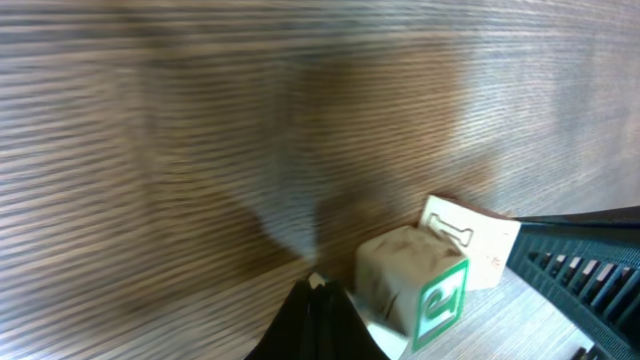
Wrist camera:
**Question:** Which is nearer to the camera, would you say: the spot at pixel (134, 129) or the spot at pixel (252, 324)?
1) the spot at pixel (252, 324) 2) the spot at pixel (134, 129)
**Answer:** 2)

**Question:** The spot at pixel (460, 151): more than 37 centimetres from the lens or not?
1) Yes 2) No
**Answer:** 2)

**Question:** From where this photo was taken, how far away is the spot at pixel (209, 341)?
1) 10 centimetres 2) 16 centimetres
**Answer:** 1)

**Question:** Give me the range from the camera to the spot at pixel (176, 246).
1) 57 centimetres 2) 16 centimetres 3) 9 centimetres 4) 30 centimetres
**Answer:** 3)

**Question:** Report the depth value at the spot at pixel (537, 71).
1) 3 centimetres 2) 5 centimetres 3) 9 centimetres 4) 17 centimetres
**Answer:** 4)

**Question:** Camera distance of the spot at pixel (228, 150)?
1) 3 centimetres 2) 2 centimetres 3) 9 centimetres 4) 5 centimetres
**Answer:** 3)

**Question:** What distance is there between the spot at pixel (134, 129) and the spot at pixel (460, 151)?
1) 8 centimetres 2) 13 centimetres
**Answer:** 2)

